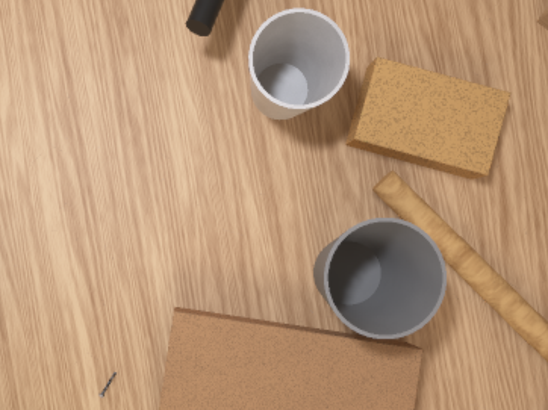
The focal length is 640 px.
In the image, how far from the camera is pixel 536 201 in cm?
62.2

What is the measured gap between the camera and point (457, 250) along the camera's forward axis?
1.913ft

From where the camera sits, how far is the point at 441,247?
585mm

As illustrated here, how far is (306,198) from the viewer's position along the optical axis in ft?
1.950

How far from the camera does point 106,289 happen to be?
0.564 metres

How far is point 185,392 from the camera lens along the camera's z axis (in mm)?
526

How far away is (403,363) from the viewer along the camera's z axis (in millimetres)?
553

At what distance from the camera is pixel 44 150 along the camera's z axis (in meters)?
0.565
